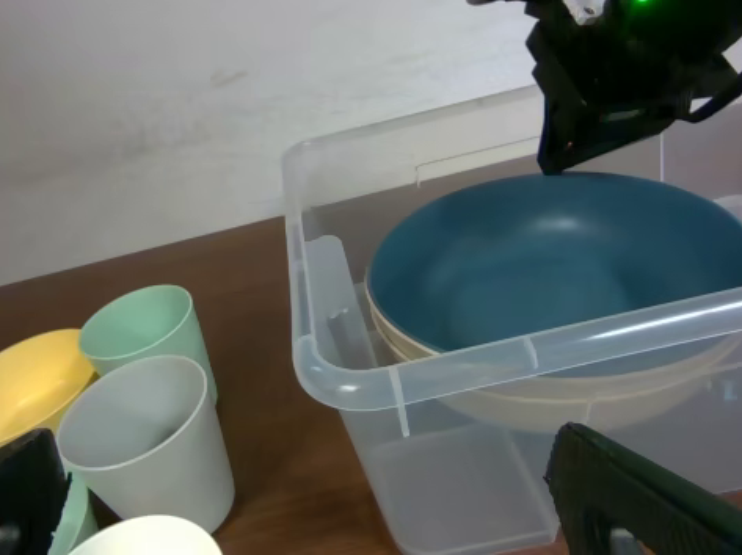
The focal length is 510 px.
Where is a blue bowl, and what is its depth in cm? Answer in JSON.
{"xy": [538, 251], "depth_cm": 36.8}
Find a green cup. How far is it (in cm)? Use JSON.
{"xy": [145, 326], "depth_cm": 36.2}
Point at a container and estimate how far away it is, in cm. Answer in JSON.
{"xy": [455, 461], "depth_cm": 20.0}
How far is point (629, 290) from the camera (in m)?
0.317
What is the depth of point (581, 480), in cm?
8.5
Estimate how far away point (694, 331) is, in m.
0.163
